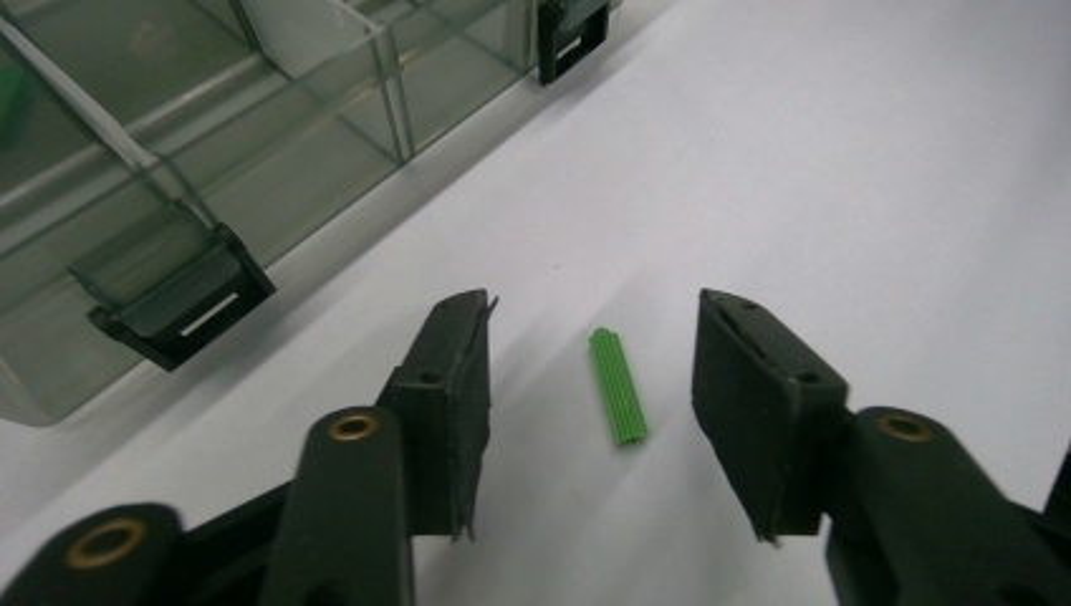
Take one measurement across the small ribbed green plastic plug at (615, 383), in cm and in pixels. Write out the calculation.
Actual size ≈ 2.6 cm
Edge pixels: (599, 328), (633, 442)
Size in the image = √((633 - 599)² + (442 - 328)²) = 119 px
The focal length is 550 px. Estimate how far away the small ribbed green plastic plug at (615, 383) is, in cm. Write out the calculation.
Depth = focal length × actual size / size in the image = 550 × 2.6 / 119 = 12.0 cm
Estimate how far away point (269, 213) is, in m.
0.114
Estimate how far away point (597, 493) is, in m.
0.110
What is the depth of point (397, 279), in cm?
13.0
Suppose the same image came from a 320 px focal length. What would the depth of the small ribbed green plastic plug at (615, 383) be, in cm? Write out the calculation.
Depth = focal length × actual size / size in the image = 320 × 2.6 / 119 = 7.0 cm
